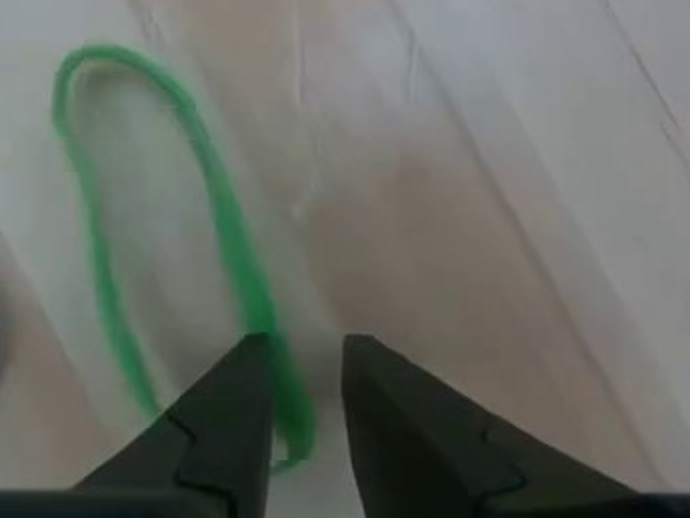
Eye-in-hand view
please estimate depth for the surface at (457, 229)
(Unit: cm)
11.6
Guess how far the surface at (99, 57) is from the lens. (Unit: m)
0.109
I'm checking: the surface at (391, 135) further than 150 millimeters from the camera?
no
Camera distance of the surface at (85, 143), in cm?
10.9
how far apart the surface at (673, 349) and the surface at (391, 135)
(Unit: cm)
6.0
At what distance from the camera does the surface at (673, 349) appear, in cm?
12.0
